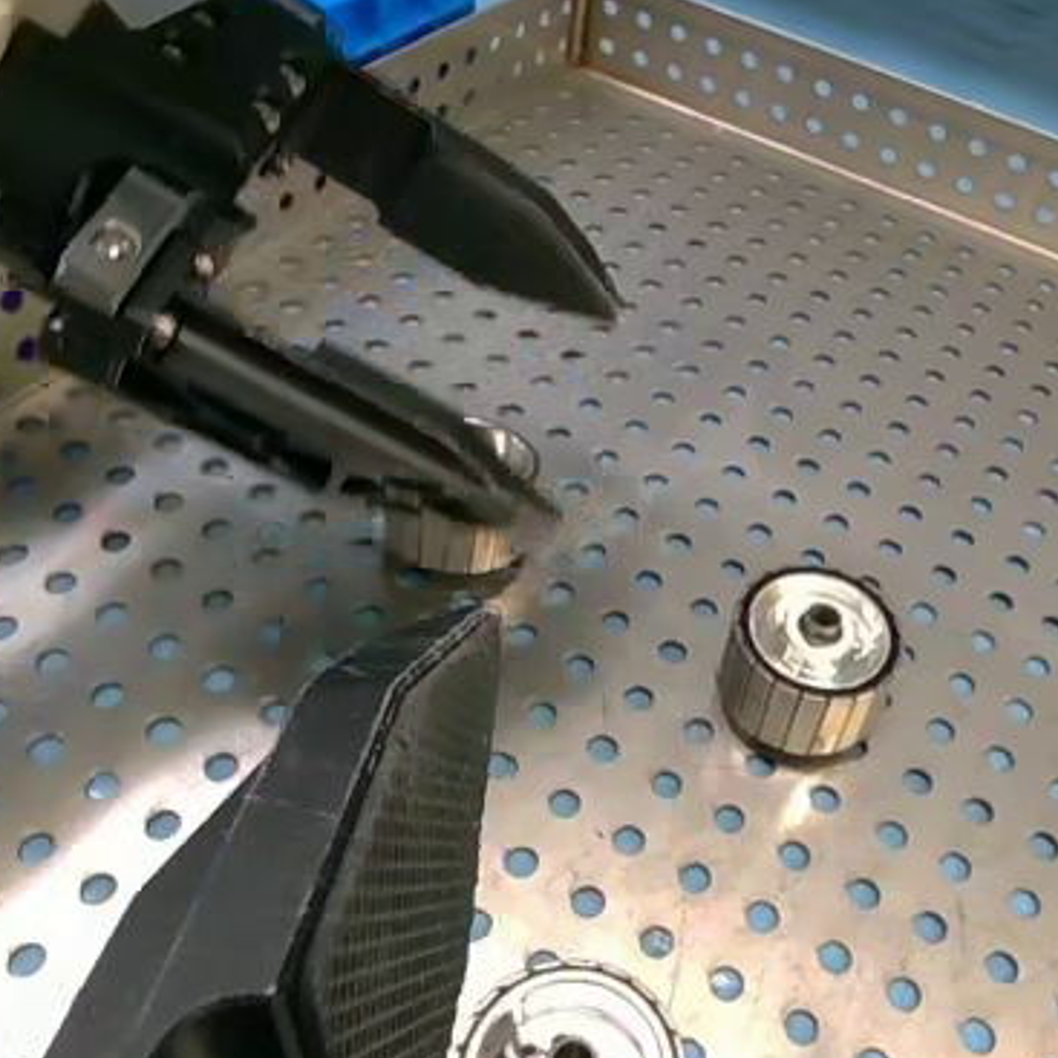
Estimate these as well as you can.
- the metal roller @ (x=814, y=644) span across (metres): 0.032
